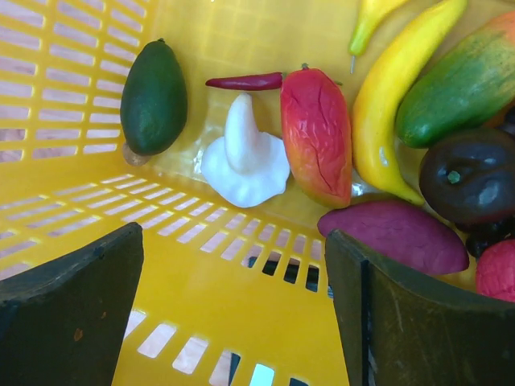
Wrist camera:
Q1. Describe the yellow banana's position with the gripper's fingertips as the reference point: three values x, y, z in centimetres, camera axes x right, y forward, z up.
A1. (10.4, 9.0, 8.4)

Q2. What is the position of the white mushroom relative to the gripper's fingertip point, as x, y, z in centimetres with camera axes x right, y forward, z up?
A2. (0.5, 11.3, 4.1)

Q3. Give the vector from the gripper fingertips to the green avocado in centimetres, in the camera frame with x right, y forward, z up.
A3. (-6.5, 11.2, 8.9)

